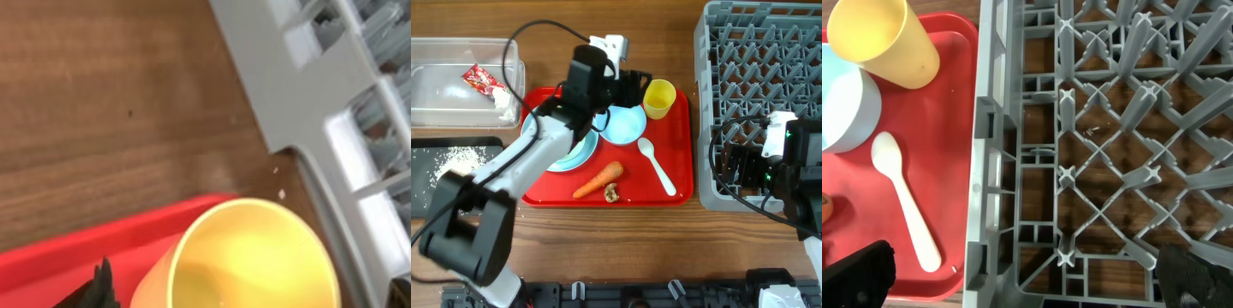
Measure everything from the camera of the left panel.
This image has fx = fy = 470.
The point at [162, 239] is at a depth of 260 mm.
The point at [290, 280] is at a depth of 206 mm.
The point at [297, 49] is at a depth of 280 mm.
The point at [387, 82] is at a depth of 234 mm.
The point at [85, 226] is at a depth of 246 mm.
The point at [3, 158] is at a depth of 243 mm.
